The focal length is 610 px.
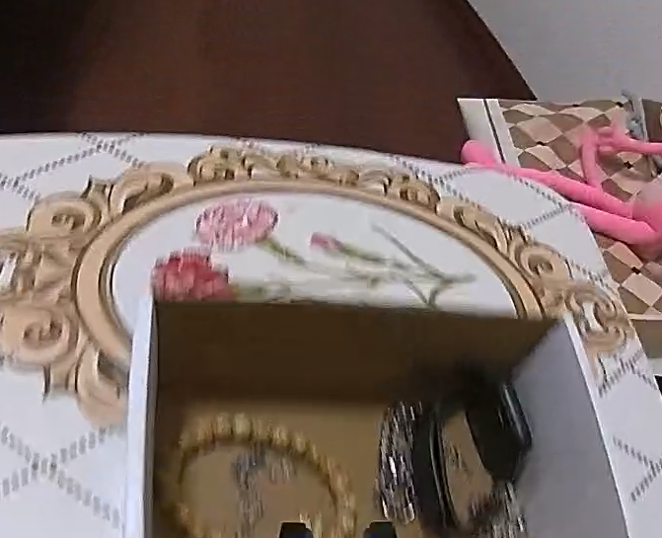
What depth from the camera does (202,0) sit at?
1404 millimetres

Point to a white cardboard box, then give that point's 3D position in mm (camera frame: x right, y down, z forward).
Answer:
(583, 460), at (104, 75, 223)

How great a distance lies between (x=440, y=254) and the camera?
1.167ft

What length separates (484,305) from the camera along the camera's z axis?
33.9 cm

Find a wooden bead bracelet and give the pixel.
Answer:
(263, 490)

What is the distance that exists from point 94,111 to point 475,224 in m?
0.891

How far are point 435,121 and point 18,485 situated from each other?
46.39 inches

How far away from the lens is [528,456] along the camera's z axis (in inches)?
10.19

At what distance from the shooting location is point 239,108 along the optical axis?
113.3 centimetres

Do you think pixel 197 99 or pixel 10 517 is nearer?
pixel 10 517

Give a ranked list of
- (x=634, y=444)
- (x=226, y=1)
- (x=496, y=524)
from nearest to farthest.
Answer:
1. (x=496, y=524)
2. (x=634, y=444)
3. (x=226, y=1)

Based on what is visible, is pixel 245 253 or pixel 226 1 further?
pixel 226 1

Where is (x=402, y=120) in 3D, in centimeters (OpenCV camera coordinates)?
(14.5, -31.1, 123.4)

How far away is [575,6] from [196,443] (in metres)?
1.244

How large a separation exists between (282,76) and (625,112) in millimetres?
680

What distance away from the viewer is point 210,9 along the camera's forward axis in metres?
1.378

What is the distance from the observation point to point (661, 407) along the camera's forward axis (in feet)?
1.067

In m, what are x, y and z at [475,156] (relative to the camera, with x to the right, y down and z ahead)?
(0.191, -0.155, 0.794)

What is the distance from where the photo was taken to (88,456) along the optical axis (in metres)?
0.231
